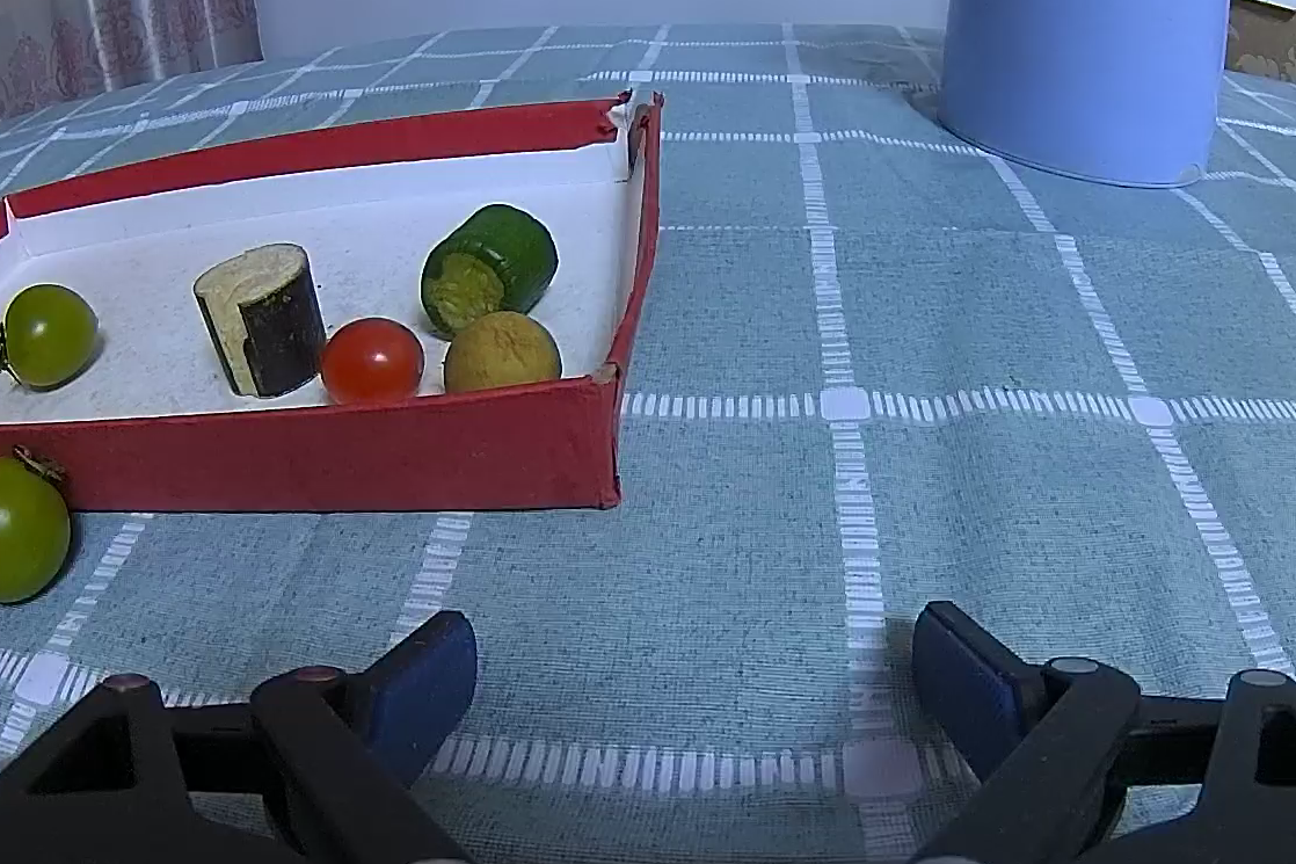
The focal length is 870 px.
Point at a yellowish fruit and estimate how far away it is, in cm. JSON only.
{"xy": [503, 350], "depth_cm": 20.0}
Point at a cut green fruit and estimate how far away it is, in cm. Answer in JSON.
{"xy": [496, 261], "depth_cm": 23.0}
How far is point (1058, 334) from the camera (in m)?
0.246
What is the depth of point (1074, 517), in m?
0.185
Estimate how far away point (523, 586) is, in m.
0.175
